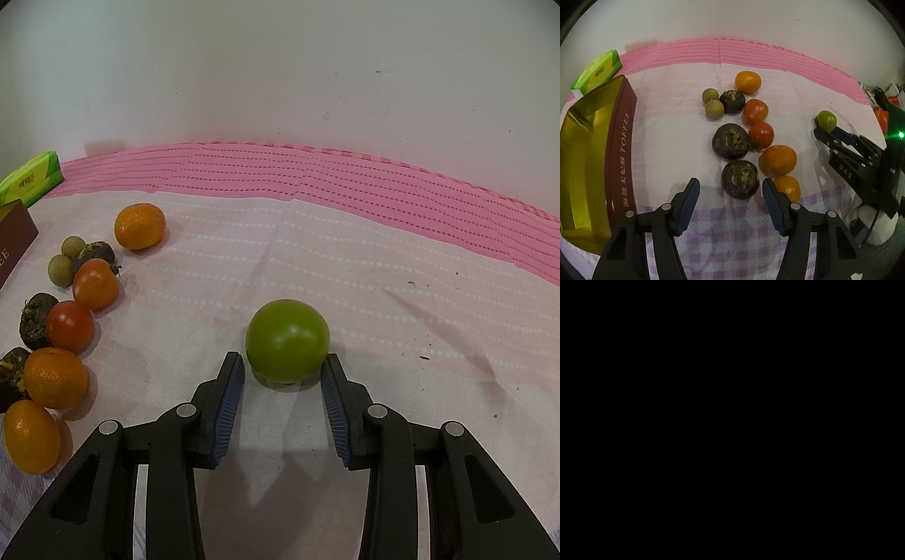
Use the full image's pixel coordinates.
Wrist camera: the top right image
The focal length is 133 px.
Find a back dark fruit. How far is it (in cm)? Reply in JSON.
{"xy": [732, 101], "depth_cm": 15.9}
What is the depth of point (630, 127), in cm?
13.7
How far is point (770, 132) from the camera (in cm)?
14.0
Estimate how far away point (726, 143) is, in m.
0.132
